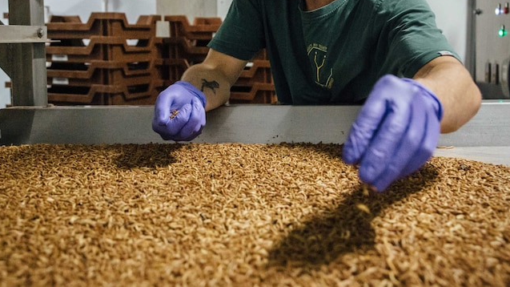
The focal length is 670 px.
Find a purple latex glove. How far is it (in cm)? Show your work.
Position in the image: (394, 131)
Edge pixels: (365, 182), (420, 83)
Size in pixels = √((420 − 365)² + (182 − 83)²) = 113 px
Physical size ≈ 16.1 cm
Depth = focal length × physical size ÷ size in pixels = 670 × 16.1 ÷ 113 = 95.5 cm
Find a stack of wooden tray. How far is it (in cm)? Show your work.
Position in the image: (196, 50)
Edge pixels: (159, 38), (275, 92)
Size in pixels = √((275 − 159)² + (92 − 38)²) = 128 px
Physical size ≈ 52.5 cm
Depth = focal length × physical size ÷ size in pixels = 670 × 52.5 ÷ 128 = 274.8 cm
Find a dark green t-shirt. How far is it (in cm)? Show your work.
Position in the image: (329, 33)
Edge pixels: (221, 26), (449, 45)
Size in pixels = √((449 − 221)² + (45 − 26)²) = 229 px
Physical size ≈ 48.9 cm
Depth = focal length × physical size ÷ size in pixels = 670 × 48.9 ÷ 229 = 143.1 cm
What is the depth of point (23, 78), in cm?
137.2
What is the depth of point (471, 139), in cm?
132.4
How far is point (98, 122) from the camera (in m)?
1.342
